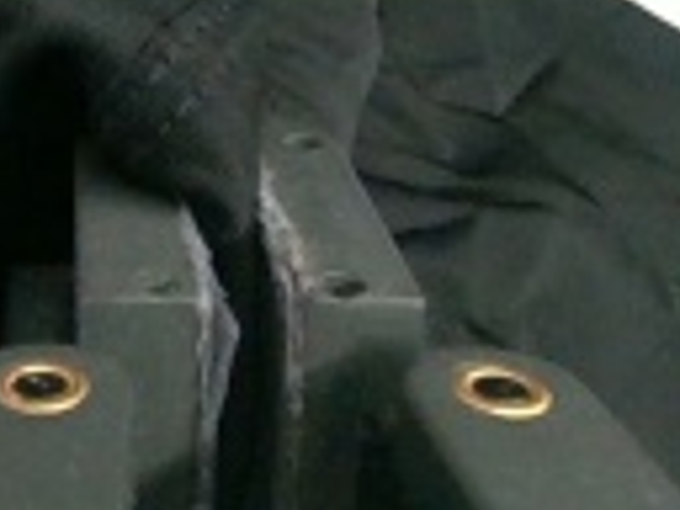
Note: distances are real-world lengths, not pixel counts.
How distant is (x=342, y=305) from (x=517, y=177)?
14.1 centimetres

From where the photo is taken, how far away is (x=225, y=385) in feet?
0.302

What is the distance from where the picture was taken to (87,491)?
6.3 cm

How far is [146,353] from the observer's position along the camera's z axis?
8.4cm

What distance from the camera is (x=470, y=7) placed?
0.785ft

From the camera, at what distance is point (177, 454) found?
85mm

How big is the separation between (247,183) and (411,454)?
3.3 cm

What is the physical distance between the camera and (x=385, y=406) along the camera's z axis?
0.283ft

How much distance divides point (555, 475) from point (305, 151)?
54 millimetres

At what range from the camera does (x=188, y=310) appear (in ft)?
0.278

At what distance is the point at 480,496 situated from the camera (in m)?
0.067

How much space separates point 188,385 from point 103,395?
0.014m

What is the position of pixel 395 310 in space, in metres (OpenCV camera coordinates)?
(0.003, 0.004, 0.086)

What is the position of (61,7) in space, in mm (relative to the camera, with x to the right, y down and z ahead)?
(-26, -23, 103)

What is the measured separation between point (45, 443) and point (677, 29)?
229mm

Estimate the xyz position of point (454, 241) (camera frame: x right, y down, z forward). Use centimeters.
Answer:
(1.8, -0.3, 20.3)

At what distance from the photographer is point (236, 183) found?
0.098 metres
